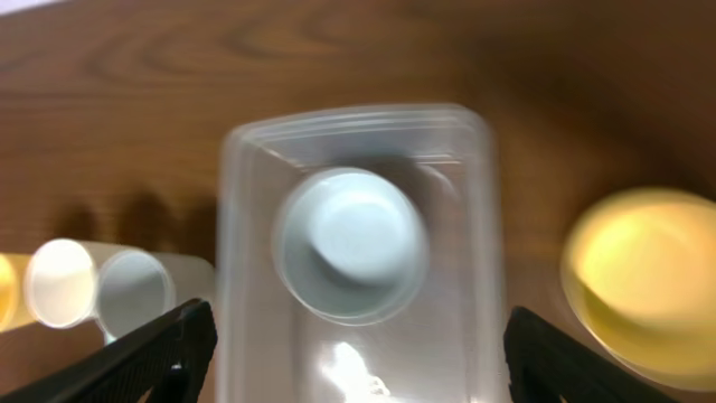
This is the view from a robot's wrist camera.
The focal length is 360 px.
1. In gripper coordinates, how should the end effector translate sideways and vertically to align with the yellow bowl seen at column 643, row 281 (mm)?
right: 225 mm; down: 104 mm
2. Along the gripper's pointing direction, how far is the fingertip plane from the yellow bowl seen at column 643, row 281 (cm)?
16 cm
